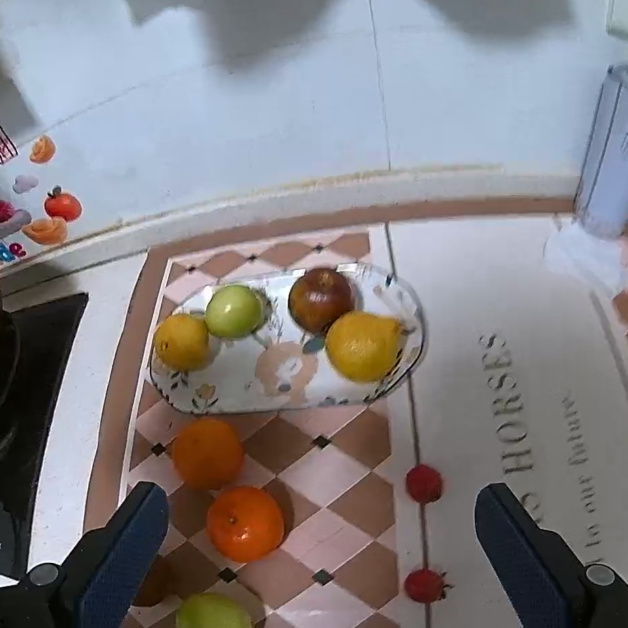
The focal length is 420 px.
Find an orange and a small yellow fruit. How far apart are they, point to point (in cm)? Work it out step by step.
Orange: pixel (207, 454), depth ~ 32.9 cm
Small yellow fruit: pixel (362, 341), depth ~ 33.8 cm
Gap in the image plane ~ 15.6 cm
Depth gap = 33.8 - 32.9 = 0.9 cm
Distance = sqrt(gap in the image plane**2 + depth gap**2) = sqrt(15.6**2 + 0.9**2) = 15.6 cm
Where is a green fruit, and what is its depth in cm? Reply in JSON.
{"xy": [211, 622], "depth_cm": 26.1}
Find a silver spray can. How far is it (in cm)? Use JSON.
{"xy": [614, 163], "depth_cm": 33.4}
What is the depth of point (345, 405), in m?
0.38
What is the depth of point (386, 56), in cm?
33.0
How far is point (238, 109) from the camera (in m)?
0.38
